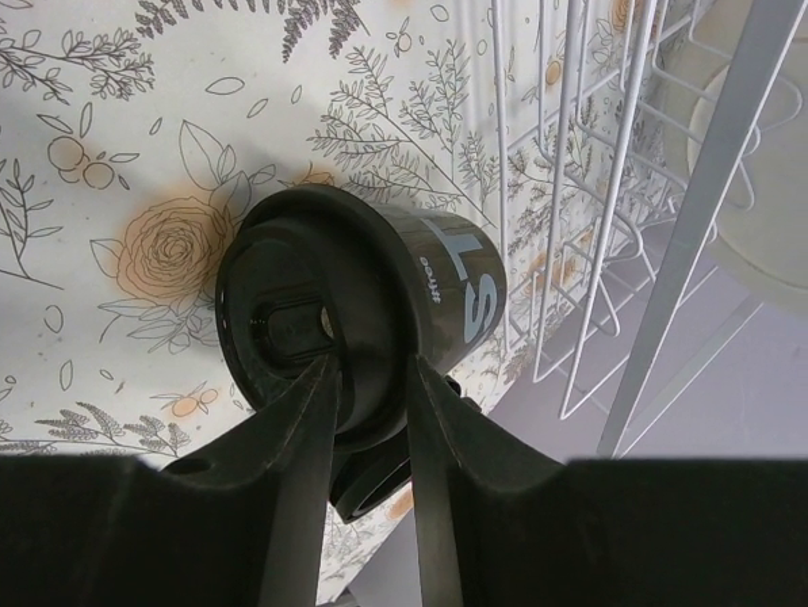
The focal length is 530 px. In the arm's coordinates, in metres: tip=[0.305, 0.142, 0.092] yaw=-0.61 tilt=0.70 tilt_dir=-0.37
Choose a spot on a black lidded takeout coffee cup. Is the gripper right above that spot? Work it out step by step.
Black lidded takeout coffee cup: at (348, 306)
Where the gripper would land: (364, 360)
Gap right in the image: about 0.002 m
Gap up in the image: about 0.013 m
Image right, in the arm's axes = (cos(yaw), sin(yaw)) = (cos(-0.61), sin(-0.61)) = (0.820, -0.573)
Image up, in the arm's axes = (-sin(yaw), cos(yaw)) = (0.573, 0.820)
Move = gap right * image right + gap up * image up = 0.002 * (0.820, -0.573) + 0.013 * (0.573, 0.820) = (0.009, 0.010) m
Target = tip + move = (0.305, 0.142) + (0.009, 0.010) = (0.314, 0.152) m
Length of the move = sqrt(0.009^2 + 0.010^2) = 0.013 m
Lined up (within 0.02 m)? 0.013 < 0.02, so yes
